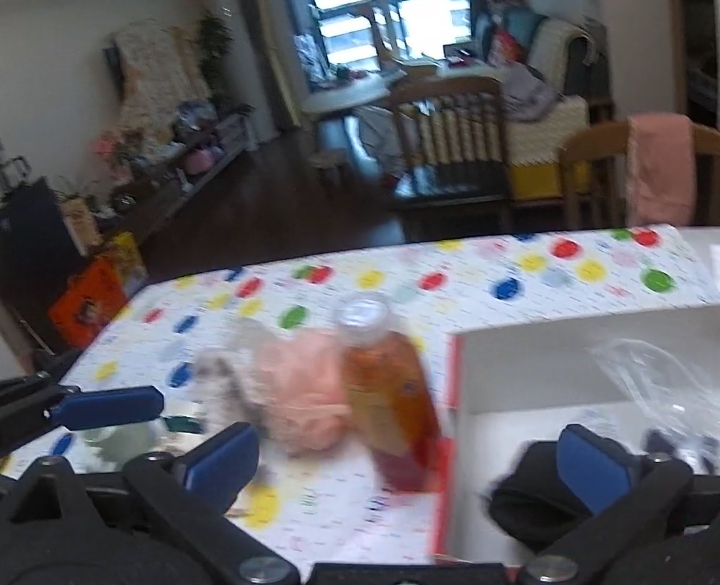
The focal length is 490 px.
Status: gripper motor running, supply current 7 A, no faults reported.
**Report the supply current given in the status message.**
7 A

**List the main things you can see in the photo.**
Bottle, pink cloth, open box, clear plastic bag, spotted tablecloth, wooden chairs, window, gripper fingers

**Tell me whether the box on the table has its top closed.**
No, it's open.

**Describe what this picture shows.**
Blue-padded gripper fingers reach over a table with a colorful spotted cover, holding a bottle of orange liquid, some crumpled cloth and an open box, with a living area behind it.

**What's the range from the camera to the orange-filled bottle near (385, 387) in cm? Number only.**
34

